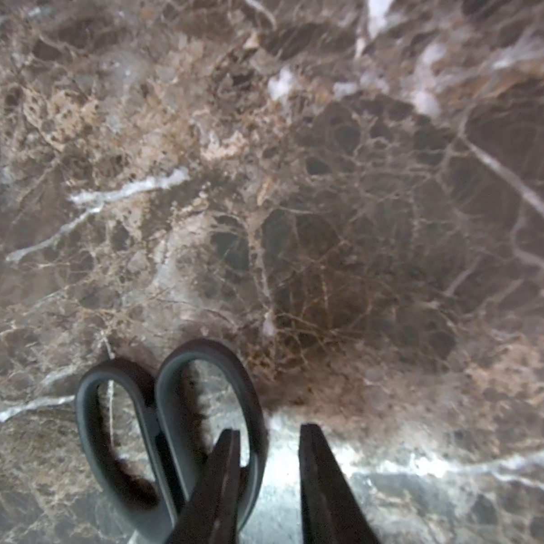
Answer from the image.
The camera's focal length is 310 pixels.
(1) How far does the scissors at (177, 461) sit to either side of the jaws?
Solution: Roughly 3.2 centimeters to the left.
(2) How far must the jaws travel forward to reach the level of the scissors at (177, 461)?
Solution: 0.8 centimeters or so.
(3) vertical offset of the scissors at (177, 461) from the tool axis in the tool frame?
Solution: Move 2.0 centimeters down.
